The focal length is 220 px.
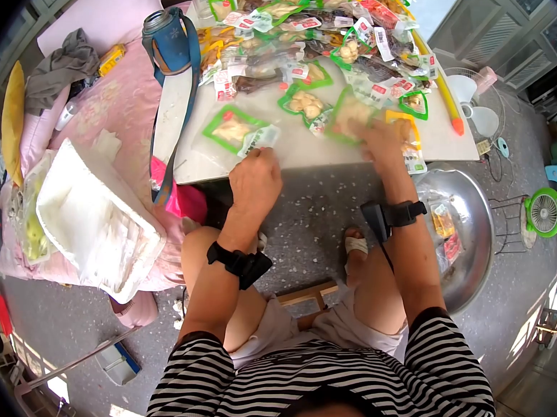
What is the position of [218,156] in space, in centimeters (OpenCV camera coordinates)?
(-11.2, -9.6, 38.8)

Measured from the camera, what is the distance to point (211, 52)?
0.41 m

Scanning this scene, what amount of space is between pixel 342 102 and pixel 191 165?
0.30m

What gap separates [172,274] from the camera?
1.377 feet

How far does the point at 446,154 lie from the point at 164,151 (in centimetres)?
62.8

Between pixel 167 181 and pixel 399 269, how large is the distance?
44.3 centimetres

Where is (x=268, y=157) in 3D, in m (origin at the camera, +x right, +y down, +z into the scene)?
(-0.016, -0.078, 0.329)

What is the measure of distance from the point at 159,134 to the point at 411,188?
0.49 metres

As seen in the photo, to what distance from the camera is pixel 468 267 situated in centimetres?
73.3

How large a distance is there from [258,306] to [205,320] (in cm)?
15.7

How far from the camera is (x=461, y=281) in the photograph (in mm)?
730

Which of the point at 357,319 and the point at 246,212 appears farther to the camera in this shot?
the point at 357,319

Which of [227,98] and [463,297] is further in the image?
[463,297]

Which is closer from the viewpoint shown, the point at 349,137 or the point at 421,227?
the point at 421,227

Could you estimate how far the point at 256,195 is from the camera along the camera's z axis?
1.045ft

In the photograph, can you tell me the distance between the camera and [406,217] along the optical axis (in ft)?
0.97

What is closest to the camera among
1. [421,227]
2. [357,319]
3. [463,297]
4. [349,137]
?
[421,227]

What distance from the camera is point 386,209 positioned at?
33.3cm

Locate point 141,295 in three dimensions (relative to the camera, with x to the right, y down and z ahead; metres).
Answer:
(-0.586, 0.363, 0.742)

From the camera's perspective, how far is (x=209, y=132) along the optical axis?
1.294 feet

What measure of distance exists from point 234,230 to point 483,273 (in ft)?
3.76

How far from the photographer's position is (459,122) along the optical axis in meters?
0.39

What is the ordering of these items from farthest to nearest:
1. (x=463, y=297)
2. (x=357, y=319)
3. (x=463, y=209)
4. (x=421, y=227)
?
(x=463, y=209) → (x=463, y=297) → (x=357, y=319) → (x=421, y=227)
